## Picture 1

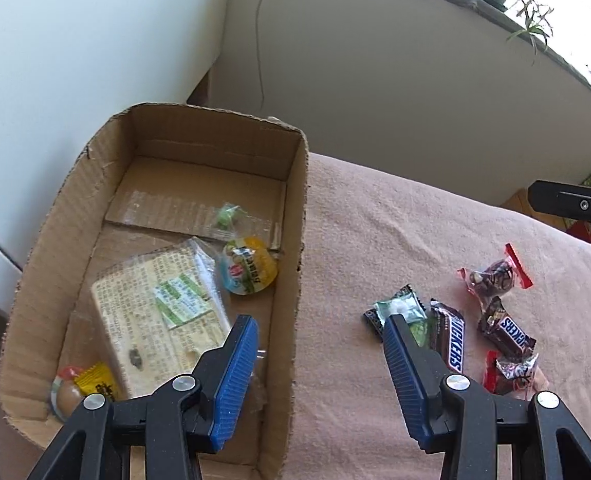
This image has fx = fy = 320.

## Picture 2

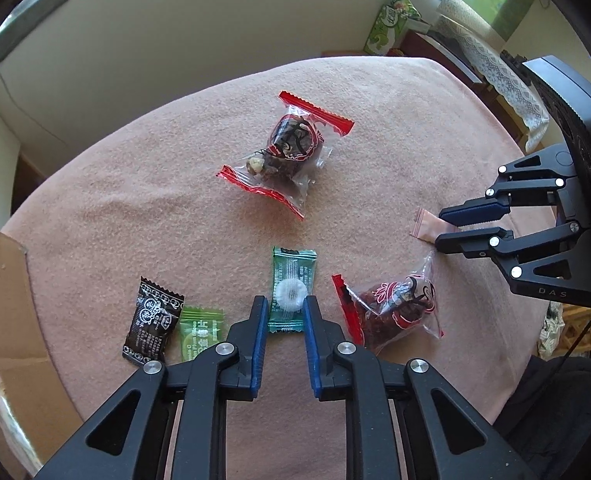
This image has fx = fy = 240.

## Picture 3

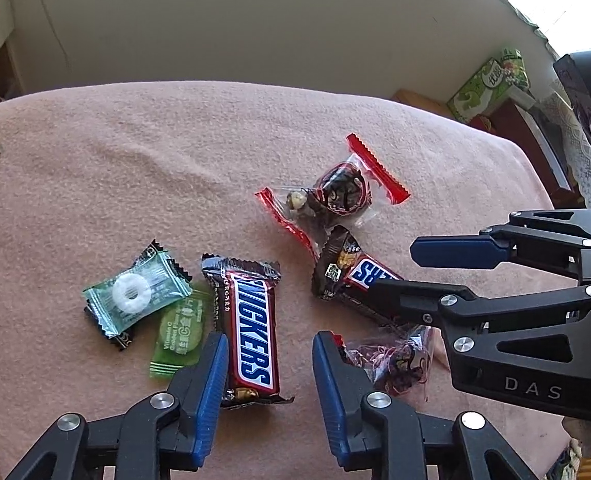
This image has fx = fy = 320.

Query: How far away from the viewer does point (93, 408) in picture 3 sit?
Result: 0.107 metres
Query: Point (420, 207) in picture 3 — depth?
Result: 0.235 metres
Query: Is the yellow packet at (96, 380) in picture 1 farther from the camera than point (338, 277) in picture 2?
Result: yes
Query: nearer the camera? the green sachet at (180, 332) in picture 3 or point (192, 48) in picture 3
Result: the green sachet at (180, 332) in picture 3
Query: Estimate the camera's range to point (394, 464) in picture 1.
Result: 0.179 metres
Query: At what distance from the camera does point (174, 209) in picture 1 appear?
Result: 0.248 metres
